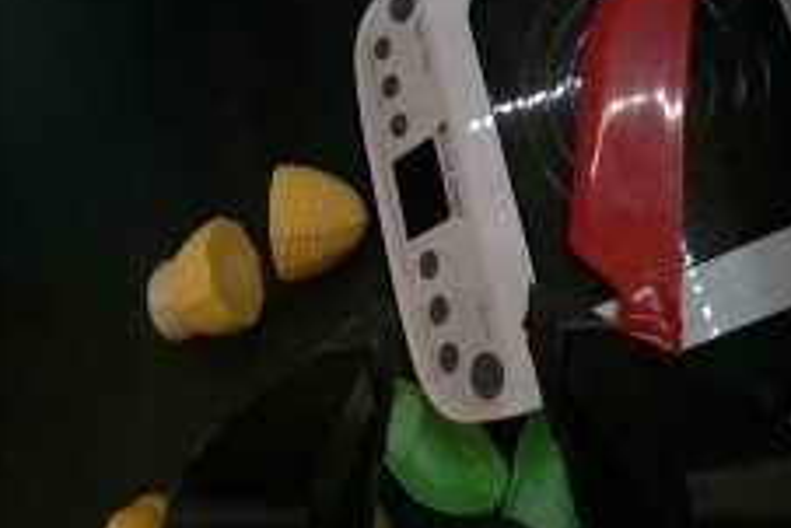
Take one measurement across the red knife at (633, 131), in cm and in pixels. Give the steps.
Actual span ≈ 3.5 cm
Edge pixels: (580, 128), (685, 134)
Span in pixels = sqrt((685 - 580)^2 + (134 - 128)^2) = 105 px
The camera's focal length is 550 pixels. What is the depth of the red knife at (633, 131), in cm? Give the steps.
Depth = focal length * actual span / span in pixels = 550 * 3.5 / 105 = 18.3 cm
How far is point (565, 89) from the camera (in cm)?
21.2
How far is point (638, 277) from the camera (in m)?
0.185
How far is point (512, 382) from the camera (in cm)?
19.4
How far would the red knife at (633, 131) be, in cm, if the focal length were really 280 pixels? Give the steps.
Depth = focal length * actual span / span in pixels = 280 * 3.5 / 105 = 9.3 cm
